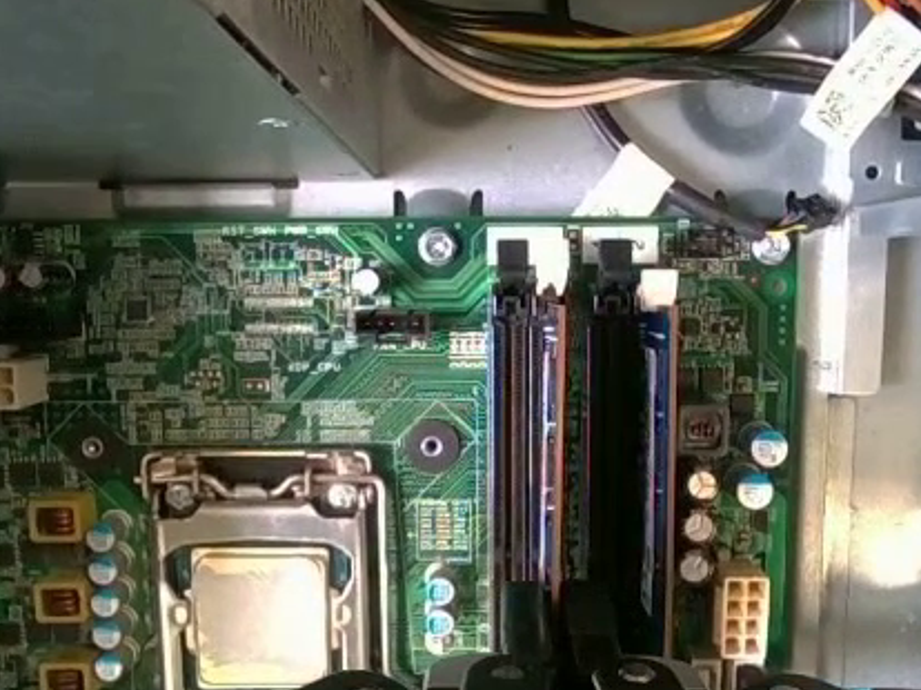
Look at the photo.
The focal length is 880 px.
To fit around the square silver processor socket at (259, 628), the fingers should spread three centimetres.
